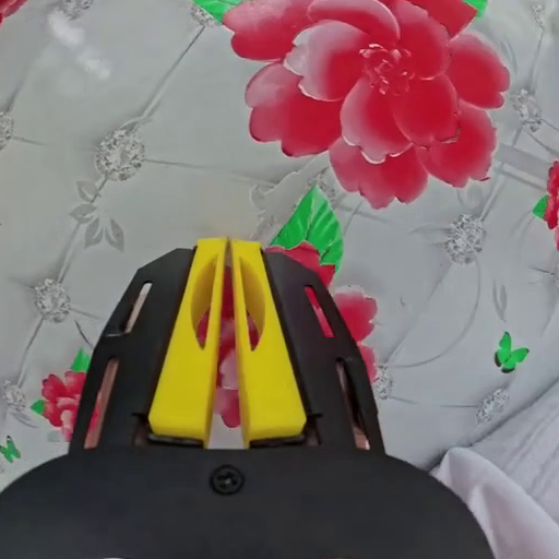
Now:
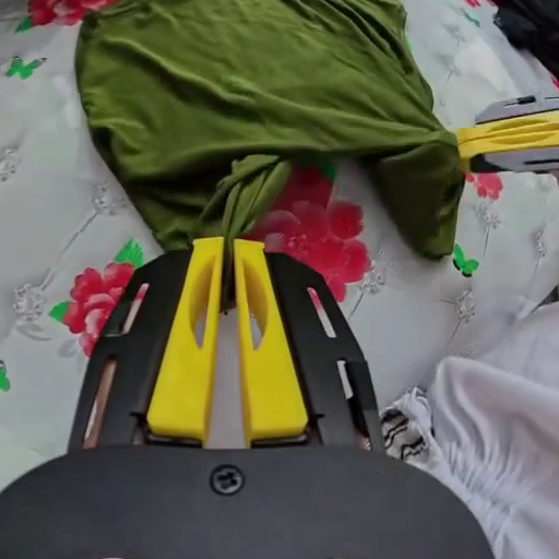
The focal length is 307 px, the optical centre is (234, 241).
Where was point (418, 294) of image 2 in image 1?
[438, 400]
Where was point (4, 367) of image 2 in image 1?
[17, 438]
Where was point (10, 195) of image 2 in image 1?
out of view
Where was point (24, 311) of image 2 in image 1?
[17, 400]
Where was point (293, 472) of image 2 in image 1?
on the gripper
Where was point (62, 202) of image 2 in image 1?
[15, 301]
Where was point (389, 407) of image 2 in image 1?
hidden
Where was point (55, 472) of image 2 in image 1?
on the gripper
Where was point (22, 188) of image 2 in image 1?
out of view
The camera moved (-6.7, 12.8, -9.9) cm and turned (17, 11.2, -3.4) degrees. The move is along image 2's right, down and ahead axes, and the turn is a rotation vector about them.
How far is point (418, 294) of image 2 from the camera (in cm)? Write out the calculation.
In image 1: (438, 400)
Lens distortion: too large to triangulate
Depth: about 26.1 cm
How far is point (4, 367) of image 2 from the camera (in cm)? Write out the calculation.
In image 1: (17, 438)
Lens distortion: too large to triangulate
Depth: about 21.3 cm
